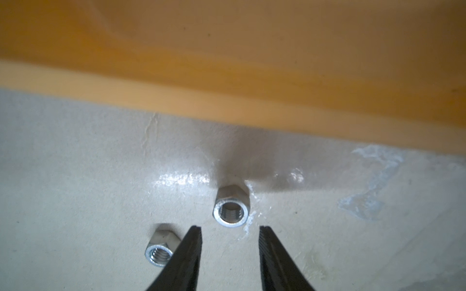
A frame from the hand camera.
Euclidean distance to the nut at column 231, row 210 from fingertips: 3 centimetres.
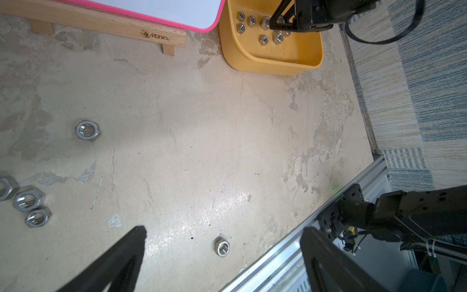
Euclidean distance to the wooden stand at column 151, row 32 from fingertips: 24 centimetres.
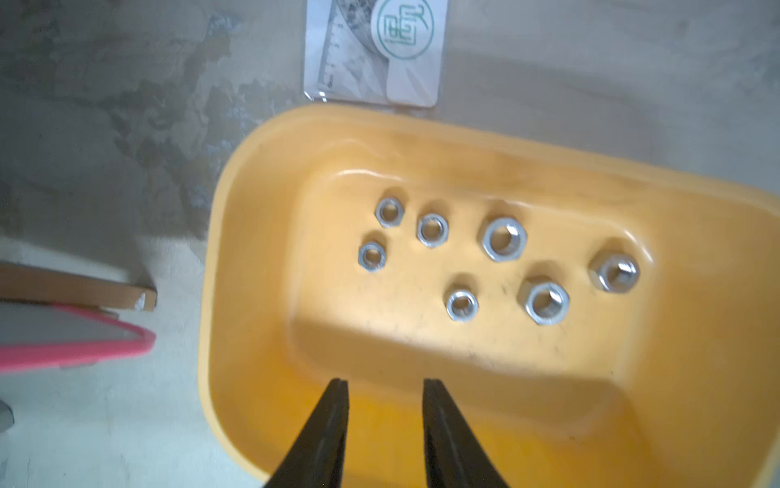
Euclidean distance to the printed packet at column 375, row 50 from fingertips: 17 centimetres.
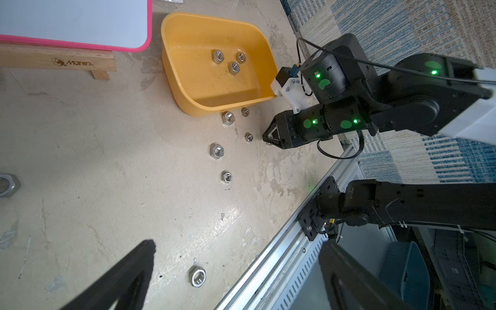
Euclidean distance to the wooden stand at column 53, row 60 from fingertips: 27 centimetres.
